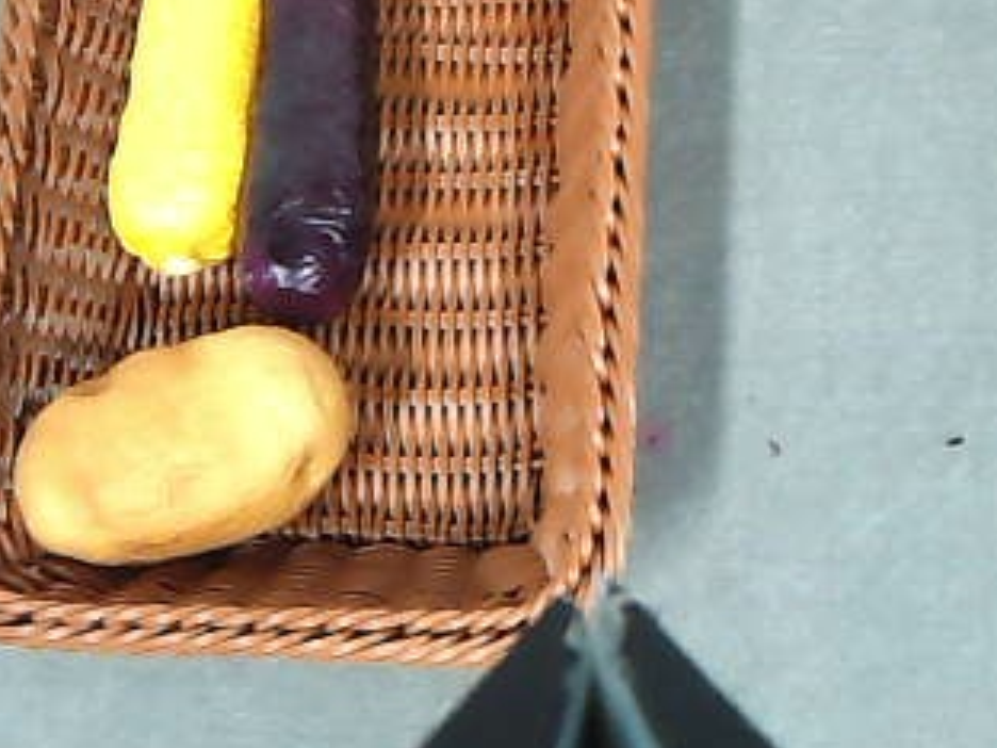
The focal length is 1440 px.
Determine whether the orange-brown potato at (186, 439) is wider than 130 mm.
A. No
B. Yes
A. No
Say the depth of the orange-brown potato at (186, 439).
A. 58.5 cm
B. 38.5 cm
B. 38.5 cm
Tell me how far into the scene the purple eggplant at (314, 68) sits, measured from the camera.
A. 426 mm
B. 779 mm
A. 426 mm
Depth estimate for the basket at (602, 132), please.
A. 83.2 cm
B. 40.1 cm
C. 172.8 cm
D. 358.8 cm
B. 40.1 cm
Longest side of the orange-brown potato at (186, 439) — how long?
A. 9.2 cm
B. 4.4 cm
A. 9.2 cm
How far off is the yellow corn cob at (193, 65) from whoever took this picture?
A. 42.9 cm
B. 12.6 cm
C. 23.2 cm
A. 42.9 cm
